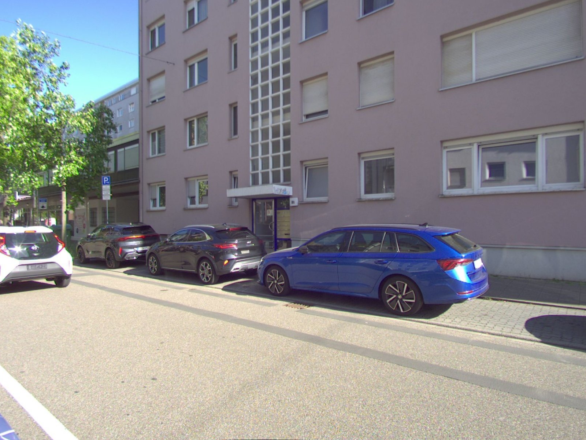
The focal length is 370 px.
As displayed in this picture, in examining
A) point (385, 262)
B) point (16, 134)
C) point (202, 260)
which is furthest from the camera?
point (16, 134)

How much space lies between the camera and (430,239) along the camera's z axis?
6.06m

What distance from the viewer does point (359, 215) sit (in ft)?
37.5

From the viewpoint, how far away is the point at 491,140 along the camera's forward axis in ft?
31.2

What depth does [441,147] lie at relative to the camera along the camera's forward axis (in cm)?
1005

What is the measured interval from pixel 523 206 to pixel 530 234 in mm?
651

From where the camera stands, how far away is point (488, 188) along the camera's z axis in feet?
31.3

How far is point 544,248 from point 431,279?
4559 mm

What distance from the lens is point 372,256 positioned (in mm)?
6441

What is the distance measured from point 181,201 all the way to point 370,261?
12.7 m

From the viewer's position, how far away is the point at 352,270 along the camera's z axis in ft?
21.7

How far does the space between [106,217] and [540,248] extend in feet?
89.9

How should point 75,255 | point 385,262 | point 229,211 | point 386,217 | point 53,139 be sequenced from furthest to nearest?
point 53,139 → point 229,211 → point 386,217 → point 75,255 → point 385,262

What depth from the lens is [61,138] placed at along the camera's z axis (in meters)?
17.2

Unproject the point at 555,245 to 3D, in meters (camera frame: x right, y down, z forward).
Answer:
(5.80, 0.55, 8.55)

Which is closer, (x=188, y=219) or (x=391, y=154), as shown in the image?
(x=391, y=154)

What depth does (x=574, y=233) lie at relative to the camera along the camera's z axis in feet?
27.4

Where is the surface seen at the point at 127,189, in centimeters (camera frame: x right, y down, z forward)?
(-1026, -182, 2198)

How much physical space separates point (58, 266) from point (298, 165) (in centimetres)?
793

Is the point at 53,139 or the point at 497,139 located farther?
the point at 53,139

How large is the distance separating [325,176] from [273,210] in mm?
2428

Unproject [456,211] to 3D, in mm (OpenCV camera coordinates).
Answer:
(4189, -218, 9774)

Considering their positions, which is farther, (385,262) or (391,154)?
(391,154)
